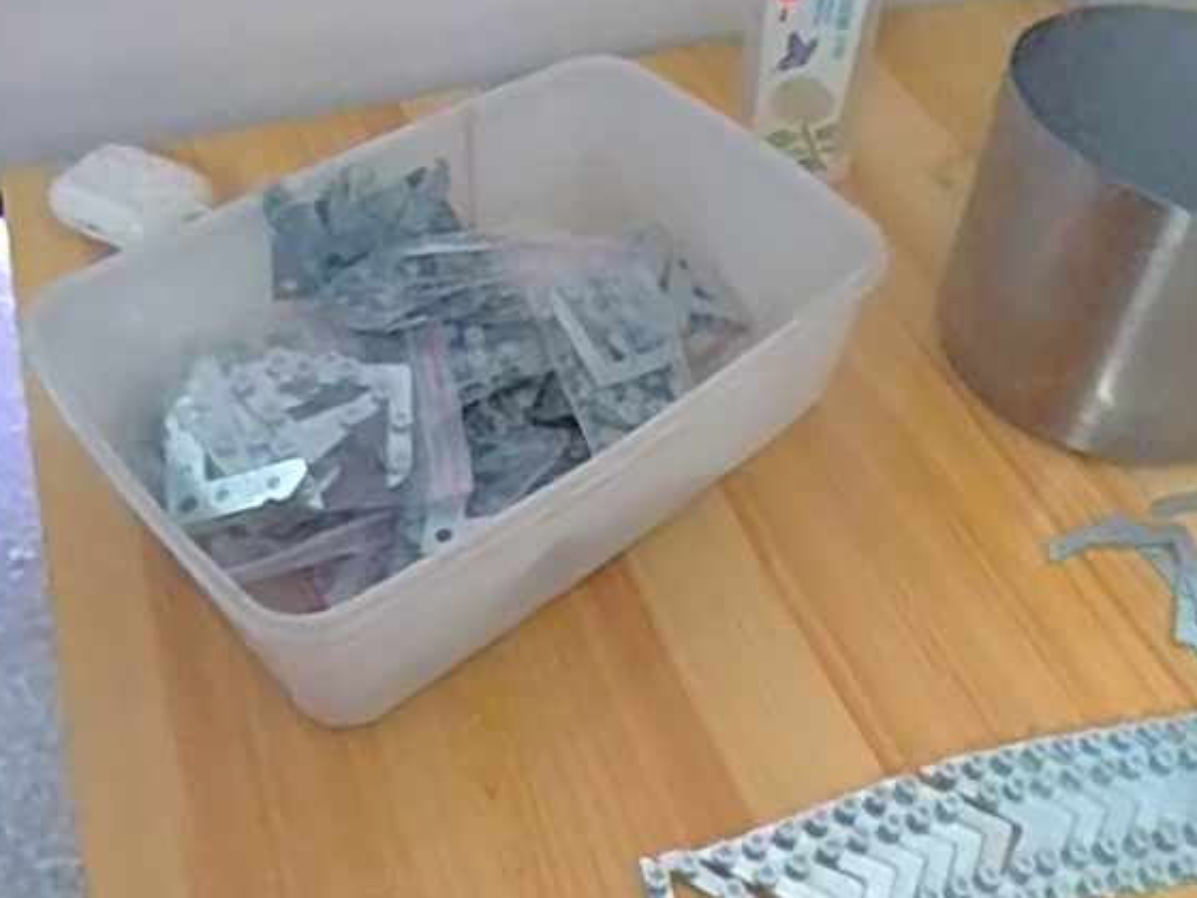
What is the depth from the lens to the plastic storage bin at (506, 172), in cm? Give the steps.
Edge pixels: (180, 566), (782, 154)
Real size parallel to the image plane ≈ 26.5 cm
Size in the image = √((782 − 180)² + (566 − 154)²) = 729 px
Focal length ≈ 1240 px
Depth = focal length × real size / size in the image = 1240 × 26.5 / 729 = 45.1 cm
